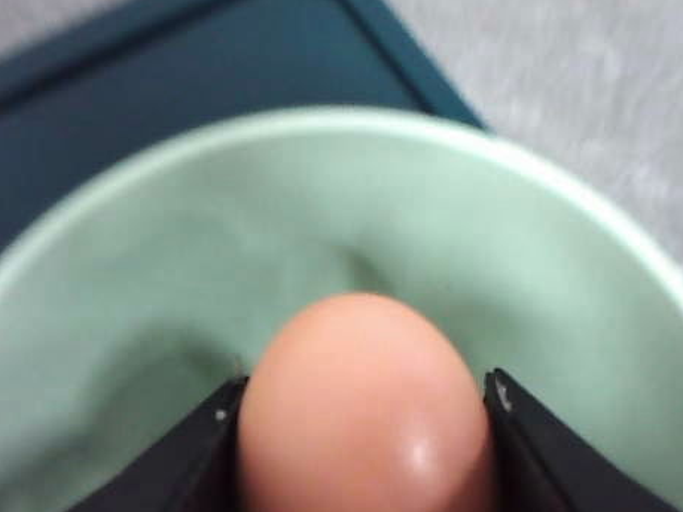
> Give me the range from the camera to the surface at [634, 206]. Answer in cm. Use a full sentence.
Looking through the camera, the surface at [634, 206] is about 18.7 cm away.
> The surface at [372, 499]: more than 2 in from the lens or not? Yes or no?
Yes.
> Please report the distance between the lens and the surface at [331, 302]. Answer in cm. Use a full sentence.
In this image, the depth of the surface at [331, 302] is roughly 12.0 cm.
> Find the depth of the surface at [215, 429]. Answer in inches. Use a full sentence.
The estimated depth of the surface at [215, 429] from the camera is 4.2 in.
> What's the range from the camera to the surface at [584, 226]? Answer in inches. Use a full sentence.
The distance between the lens and the surface at [584, 226] is 4.7 in.
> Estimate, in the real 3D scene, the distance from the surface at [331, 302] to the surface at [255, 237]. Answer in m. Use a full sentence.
The straight-line distance between the surface at [331, 302] and the surface at [255, 237] is 0.030 m.
